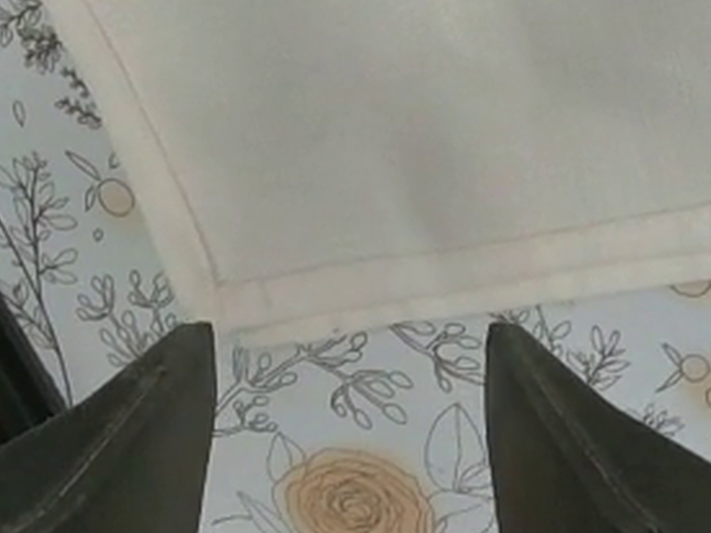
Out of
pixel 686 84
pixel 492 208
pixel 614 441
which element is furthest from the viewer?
pixel 492 208

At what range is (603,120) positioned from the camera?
18.8cm

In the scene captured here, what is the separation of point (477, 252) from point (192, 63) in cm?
7.0

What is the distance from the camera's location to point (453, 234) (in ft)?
0.683

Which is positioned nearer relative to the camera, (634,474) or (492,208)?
(634,474)

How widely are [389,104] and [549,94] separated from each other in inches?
1.23

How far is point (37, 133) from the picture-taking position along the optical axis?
22.4cm

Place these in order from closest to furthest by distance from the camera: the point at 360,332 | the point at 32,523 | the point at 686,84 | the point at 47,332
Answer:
the point at 32,523 → the point at 686,84 → the point at 360,332 → the point at 47,332

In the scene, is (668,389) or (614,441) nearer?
(614,441)

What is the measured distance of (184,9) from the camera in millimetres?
200

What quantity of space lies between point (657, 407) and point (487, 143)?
69mm

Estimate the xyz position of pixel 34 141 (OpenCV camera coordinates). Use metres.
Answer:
(-0.072, -0.028, 0.226)

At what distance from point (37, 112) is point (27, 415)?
0.093 meters

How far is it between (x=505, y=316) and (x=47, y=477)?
13.9cm

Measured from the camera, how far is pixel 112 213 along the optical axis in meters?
0.230

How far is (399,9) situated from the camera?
18.8 cm

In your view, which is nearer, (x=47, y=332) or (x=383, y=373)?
(x=383, y=373)

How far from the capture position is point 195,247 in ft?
0.746

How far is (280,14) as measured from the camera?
0.194 metres

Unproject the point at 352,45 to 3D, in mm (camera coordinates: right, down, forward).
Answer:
(0, -43, 194)

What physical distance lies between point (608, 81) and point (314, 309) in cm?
8.2

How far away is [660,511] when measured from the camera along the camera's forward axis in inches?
3.16

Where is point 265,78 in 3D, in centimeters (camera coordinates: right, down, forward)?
(-1.8, -3.8, 20.2)
